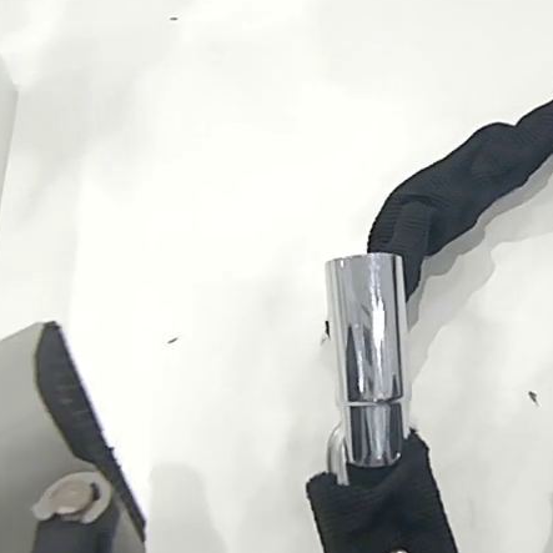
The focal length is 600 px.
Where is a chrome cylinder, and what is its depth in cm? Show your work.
Pixel: (367, 311)
Endpoints: (364, 255), (372, 466)
Span in the image = √((372 − 364)² + (466 − 255)²) = 211 px
Physical span ≈ 4.8 cm
Depth = focal length × physical span / span in the image = 600 × 4.8 / 211 = 13.6 cm
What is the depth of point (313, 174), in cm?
21.5
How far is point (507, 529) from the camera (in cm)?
14.9
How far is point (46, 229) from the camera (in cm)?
22.1
